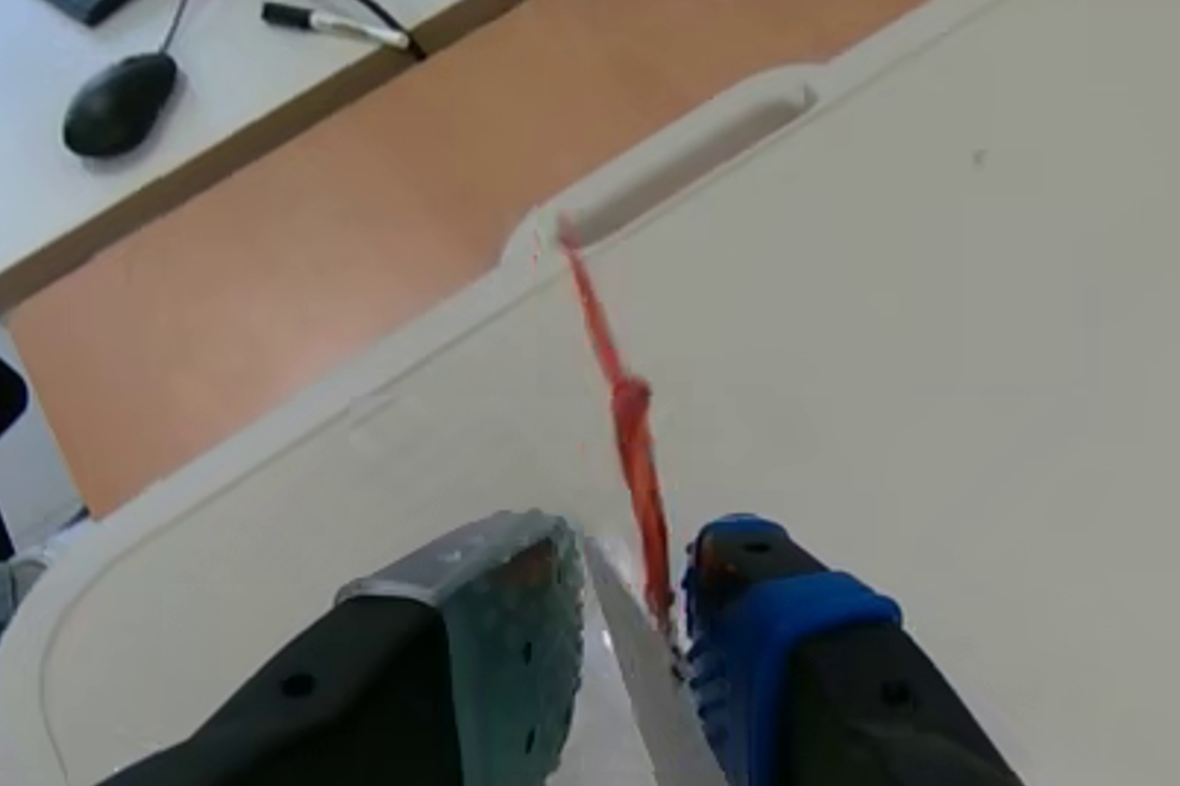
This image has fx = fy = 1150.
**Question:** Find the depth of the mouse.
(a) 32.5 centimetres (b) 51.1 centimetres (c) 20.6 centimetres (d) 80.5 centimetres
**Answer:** d

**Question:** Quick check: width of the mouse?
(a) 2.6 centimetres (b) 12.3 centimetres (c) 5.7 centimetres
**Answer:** c

